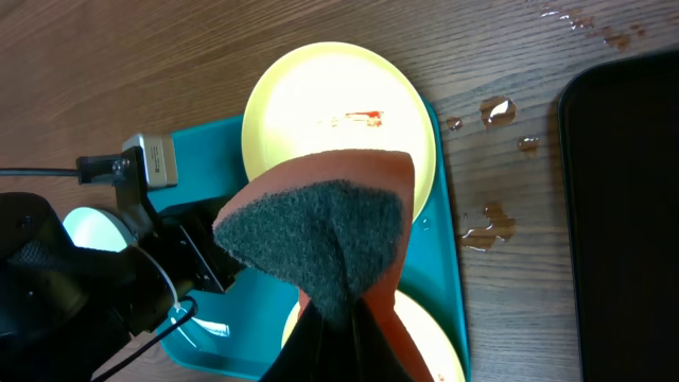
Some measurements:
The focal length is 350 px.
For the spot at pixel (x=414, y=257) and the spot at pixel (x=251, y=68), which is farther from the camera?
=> The spot at pixel (x=251, y=68).
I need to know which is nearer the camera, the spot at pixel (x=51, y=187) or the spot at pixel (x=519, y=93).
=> The spot at pixel (x=519, y=93).
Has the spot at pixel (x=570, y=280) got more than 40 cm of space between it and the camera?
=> No.
